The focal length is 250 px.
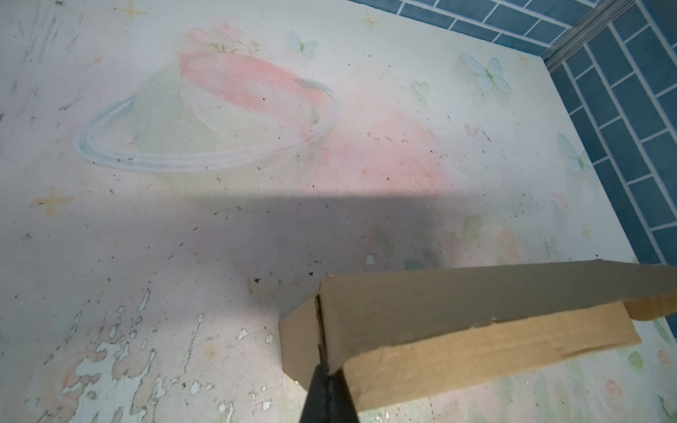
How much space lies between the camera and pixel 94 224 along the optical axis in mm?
197

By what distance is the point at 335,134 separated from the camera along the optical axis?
324mm

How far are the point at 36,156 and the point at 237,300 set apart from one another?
0.672 feet

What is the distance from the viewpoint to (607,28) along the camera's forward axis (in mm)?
585

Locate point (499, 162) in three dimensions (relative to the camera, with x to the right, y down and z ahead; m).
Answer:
(0.262, -0.072, 0.426)

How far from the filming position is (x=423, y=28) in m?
0.49

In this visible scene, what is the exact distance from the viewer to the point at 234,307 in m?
0.21

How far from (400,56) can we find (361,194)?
263 millimetres

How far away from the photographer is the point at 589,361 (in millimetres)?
342

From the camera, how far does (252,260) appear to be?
231 mm

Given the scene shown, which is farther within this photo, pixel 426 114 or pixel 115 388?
pixel 426 114

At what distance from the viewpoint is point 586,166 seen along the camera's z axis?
20.64 inches

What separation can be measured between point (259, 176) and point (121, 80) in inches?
6.44

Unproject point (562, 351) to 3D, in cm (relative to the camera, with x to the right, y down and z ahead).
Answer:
(11.3, 6.6, 12.6)

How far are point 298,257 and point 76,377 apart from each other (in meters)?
0.18

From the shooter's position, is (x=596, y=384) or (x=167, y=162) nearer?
(x=167, y=162)

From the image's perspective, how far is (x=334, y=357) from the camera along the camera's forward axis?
0.261 ft

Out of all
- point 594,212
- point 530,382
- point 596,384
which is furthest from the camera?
point 594,212

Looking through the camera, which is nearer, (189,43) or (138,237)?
(138,237)

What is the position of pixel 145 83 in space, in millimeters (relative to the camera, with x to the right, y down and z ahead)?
(-203, -124, 259)

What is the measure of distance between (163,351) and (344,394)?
0.19 m

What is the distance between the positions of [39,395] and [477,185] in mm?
501

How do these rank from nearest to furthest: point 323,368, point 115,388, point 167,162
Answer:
1. point 323,368
2. point 115,388
3. point 167,162
